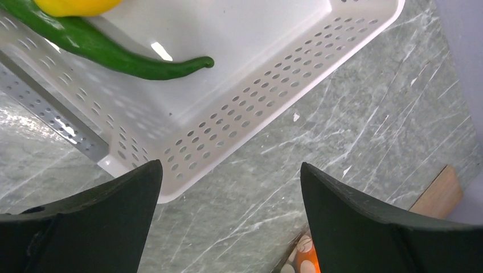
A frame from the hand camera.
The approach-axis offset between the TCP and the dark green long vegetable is 3.4 in.
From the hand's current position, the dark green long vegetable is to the left.
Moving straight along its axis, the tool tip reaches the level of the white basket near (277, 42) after 7.1 in.
